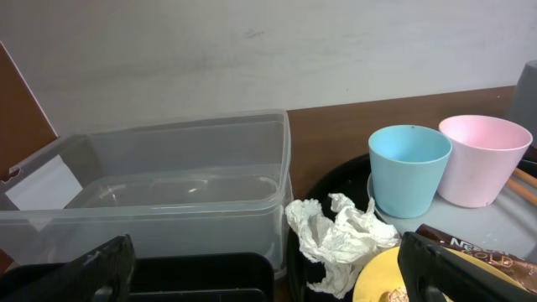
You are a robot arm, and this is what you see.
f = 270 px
To tow the blue cup toward the nearer side edge of the picture, do you pull it right?
(A) no (B) yes
=> B
Would moving the gripper right in the camera's view bring it closer to the white tissue?
(A) no (B) yes
=> B
Which has less clearance from the photo's bottom edge, the white tissue or the blue cup?
(A) the blue cup (B) the white tissue
=> B
